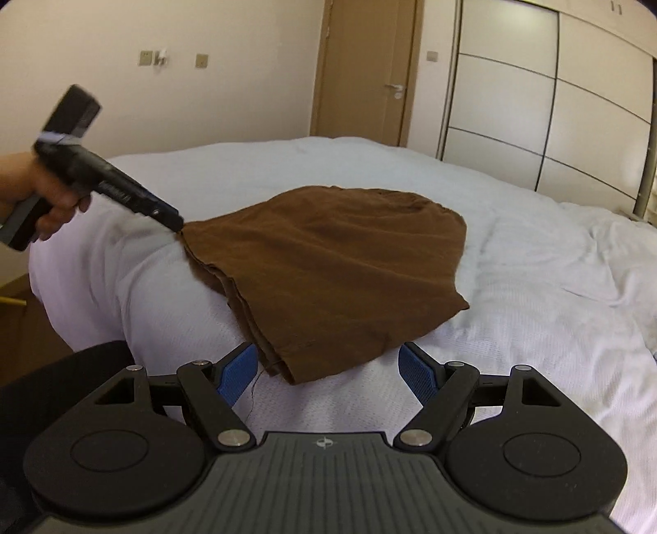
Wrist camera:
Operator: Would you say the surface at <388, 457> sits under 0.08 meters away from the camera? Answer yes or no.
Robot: yes
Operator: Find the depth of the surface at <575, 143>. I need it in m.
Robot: 1.482 meters
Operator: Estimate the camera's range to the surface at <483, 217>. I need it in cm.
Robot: 68.5 centimeters
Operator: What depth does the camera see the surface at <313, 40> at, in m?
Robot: 2.139 meters
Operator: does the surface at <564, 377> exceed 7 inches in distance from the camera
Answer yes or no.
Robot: yes
